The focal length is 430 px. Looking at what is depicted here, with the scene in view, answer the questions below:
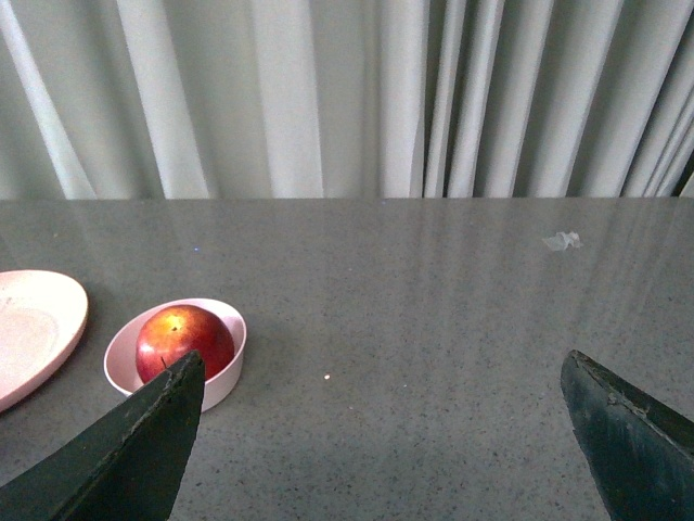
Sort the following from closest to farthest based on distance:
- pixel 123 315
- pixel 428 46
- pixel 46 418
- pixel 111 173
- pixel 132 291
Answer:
pixel 46 418 < pixel 123 315 < pixel 132 291 < pixel 428 46 < pixel 111 173

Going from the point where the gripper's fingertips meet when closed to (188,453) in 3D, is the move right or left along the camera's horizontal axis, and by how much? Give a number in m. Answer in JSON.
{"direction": "left", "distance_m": 0.042}

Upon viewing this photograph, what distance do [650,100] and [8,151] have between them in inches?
39.22

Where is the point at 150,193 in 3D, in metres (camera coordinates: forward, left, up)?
(0.769, 0.353, 0.129)

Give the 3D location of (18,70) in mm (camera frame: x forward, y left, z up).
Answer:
(607, 465, 277)

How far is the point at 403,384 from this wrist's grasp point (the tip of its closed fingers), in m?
0.30

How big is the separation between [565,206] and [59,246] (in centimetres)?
77.3

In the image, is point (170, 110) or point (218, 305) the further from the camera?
point (170, 110)

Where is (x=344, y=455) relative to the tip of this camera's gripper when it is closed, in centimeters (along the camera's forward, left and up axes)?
(23.2, 1.0, -12.4)

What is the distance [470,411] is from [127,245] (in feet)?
1.64

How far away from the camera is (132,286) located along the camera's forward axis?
1.714 feet

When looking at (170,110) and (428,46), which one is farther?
(170,110)

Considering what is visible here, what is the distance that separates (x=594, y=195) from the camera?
72.0 centimetres

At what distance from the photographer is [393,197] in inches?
28.51

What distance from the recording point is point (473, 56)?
580 millimetres

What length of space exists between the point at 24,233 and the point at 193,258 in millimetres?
284

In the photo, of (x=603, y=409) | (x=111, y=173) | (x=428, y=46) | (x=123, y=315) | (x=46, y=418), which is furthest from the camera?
(x=111, y=173)

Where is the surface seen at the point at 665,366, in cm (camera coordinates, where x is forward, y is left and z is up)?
(40.5, -30.1, -9.5)

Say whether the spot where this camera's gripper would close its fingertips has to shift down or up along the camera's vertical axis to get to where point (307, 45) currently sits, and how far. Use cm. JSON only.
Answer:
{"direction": "up", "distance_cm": 32.2}

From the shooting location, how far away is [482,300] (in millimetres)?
492

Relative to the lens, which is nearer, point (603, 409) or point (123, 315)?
point (603, 409)

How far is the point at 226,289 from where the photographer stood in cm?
51.5

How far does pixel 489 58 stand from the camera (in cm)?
57.1

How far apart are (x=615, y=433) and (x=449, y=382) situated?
32.1 centimetres

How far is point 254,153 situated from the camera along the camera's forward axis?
0.71 meters

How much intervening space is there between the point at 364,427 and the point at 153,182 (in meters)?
0.60

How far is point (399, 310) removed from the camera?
1.562ft
